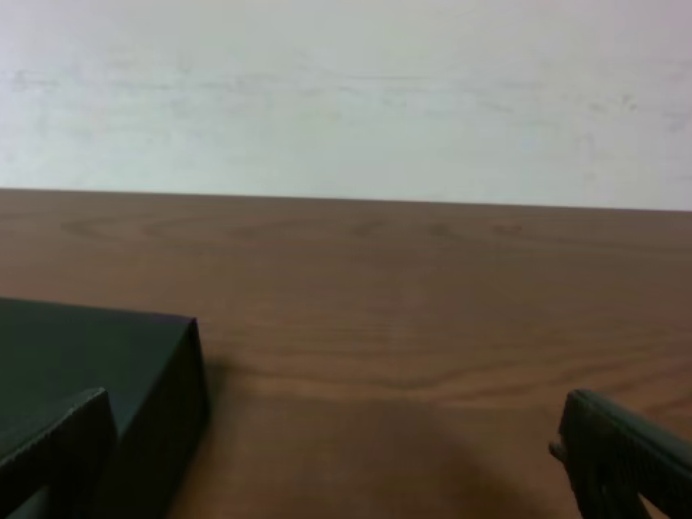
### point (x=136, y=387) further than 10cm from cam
Yes

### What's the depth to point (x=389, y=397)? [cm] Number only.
32.8

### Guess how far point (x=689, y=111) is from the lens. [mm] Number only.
544

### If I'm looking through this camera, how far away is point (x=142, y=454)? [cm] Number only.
21.5

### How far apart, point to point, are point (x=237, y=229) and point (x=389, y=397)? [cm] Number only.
29.1

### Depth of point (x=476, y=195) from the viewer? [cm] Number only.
59.9

